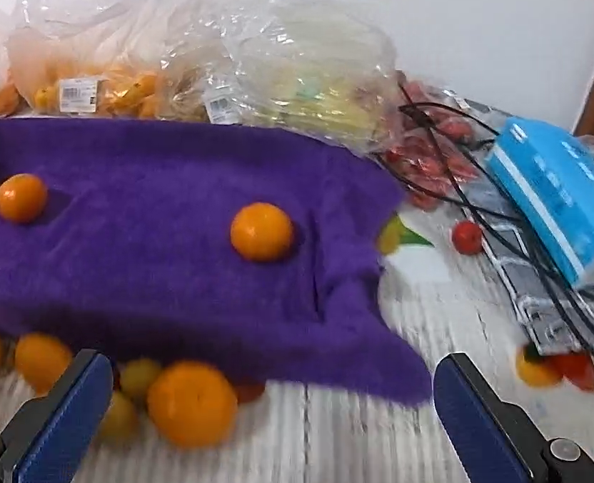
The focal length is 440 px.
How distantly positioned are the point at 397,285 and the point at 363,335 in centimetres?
9.0

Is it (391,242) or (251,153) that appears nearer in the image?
(391,242)

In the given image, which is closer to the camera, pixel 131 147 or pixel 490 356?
pixel 490 356

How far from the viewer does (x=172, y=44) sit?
357 millimetres

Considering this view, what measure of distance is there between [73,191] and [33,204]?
0.046 m

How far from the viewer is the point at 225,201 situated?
0.343 m

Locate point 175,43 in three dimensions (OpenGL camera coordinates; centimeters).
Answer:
(-10.7, 17.7, -35.4)

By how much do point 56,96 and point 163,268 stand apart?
27.4 cm

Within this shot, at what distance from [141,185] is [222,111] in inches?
4.16

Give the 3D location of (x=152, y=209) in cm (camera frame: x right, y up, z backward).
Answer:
(-11.1, 2.4, -32.5)

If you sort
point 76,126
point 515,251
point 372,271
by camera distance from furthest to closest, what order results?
point 76,126 → point 515,251 → point 372,271

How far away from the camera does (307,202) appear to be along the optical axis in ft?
1.136

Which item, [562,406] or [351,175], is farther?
[351,175]

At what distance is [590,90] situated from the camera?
19.66 inches

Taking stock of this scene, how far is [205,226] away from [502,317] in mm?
226

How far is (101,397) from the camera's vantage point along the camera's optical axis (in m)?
0.098

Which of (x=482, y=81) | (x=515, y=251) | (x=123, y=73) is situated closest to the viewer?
(x=515, y=251)

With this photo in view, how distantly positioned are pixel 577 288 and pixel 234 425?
0.277m

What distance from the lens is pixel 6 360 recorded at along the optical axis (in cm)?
21.9

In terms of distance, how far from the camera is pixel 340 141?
0.353 m

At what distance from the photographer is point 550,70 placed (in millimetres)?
491

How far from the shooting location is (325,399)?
0.236m

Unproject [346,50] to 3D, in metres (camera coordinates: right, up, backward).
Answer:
(0.034, 0.128, -0.274)
